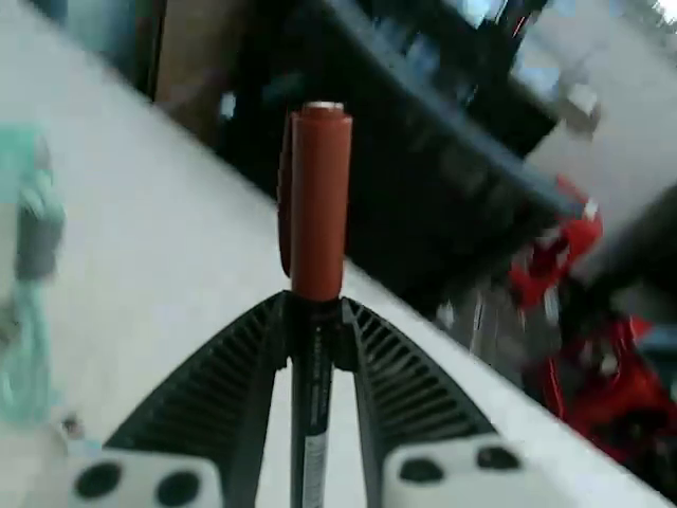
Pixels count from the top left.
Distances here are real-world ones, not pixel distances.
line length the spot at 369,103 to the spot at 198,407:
0.472 m.
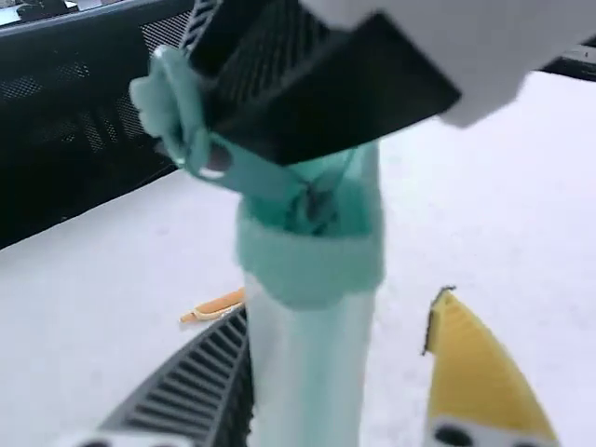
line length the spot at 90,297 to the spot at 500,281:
0.354 m.
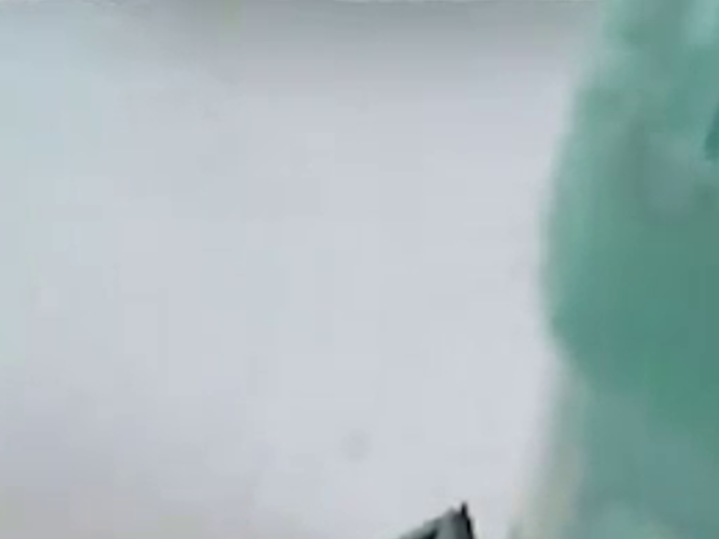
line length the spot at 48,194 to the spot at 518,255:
0.145 m.
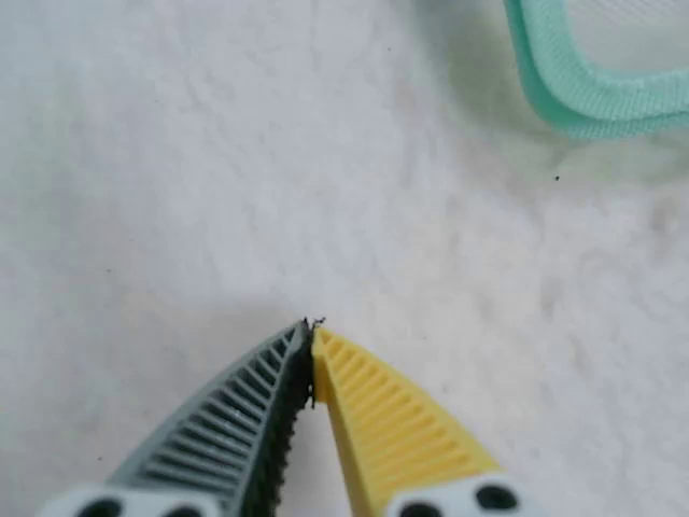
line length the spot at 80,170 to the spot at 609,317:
0.194 m.
